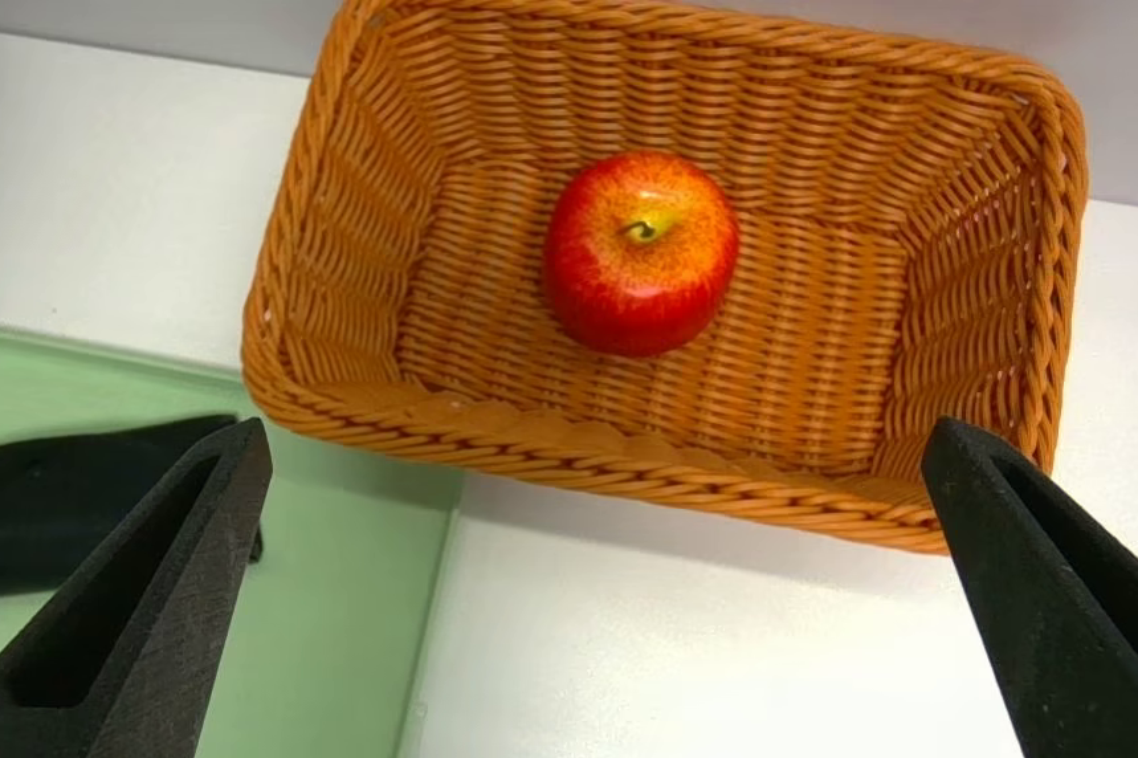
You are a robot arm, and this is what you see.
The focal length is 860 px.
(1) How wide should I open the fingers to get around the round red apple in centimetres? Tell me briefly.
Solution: I'd estimate 7.2cm.
